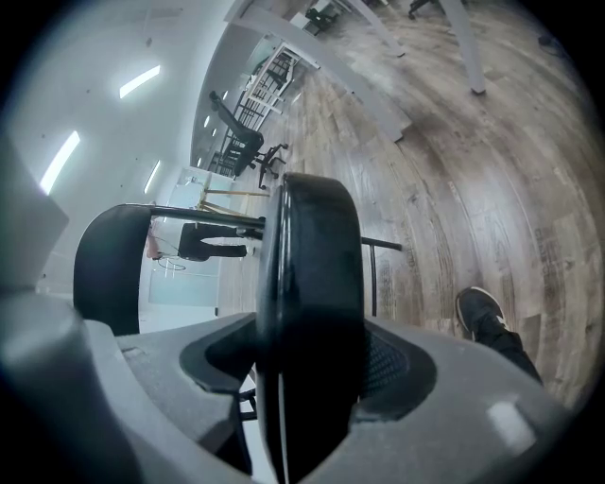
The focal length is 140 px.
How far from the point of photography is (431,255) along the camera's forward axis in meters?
0.384

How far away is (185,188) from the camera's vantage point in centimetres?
416.7

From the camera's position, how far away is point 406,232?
18.37 inches

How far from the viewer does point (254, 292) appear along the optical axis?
5.079 feet

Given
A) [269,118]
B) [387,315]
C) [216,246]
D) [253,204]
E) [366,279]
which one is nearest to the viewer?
[387,315]

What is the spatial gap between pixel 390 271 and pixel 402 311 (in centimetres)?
15.4

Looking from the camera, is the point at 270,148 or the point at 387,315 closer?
the point at 387,315

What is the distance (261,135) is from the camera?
55.35 inches

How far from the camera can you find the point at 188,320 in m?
2.720

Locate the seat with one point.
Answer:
(313,284)

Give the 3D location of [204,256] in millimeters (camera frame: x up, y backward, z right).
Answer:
(-148, -1395, -1113)

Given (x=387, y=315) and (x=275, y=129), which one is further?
(x=275, y=129)

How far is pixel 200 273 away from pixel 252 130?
4597mm

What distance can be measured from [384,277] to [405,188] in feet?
1.199

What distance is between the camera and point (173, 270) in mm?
3539

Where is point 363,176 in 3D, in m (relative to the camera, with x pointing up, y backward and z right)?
(0.338, -0.649, 0.296)

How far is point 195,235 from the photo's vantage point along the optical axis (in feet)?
4.419

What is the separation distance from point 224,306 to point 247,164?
3284mm
